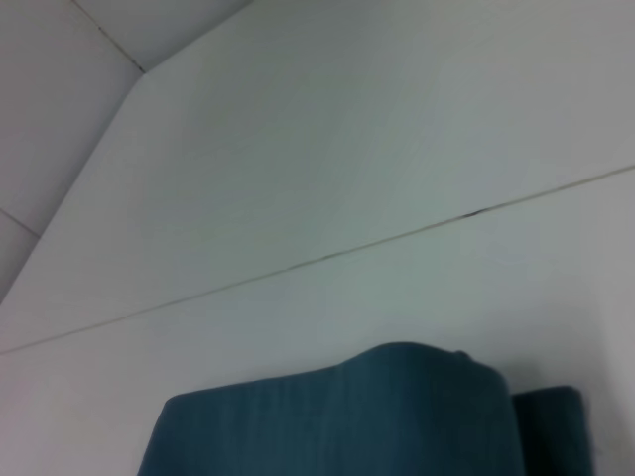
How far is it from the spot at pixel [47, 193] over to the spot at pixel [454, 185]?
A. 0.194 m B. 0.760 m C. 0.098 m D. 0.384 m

B

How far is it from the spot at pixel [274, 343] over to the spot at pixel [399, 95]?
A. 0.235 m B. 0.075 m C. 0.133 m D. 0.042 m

A

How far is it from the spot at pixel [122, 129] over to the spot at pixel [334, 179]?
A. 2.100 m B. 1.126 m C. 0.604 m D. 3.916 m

C

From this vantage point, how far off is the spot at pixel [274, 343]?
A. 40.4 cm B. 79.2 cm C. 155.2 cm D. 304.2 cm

A

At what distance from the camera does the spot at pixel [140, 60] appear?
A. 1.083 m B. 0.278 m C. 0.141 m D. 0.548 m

A

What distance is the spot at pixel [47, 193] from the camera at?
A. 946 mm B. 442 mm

A

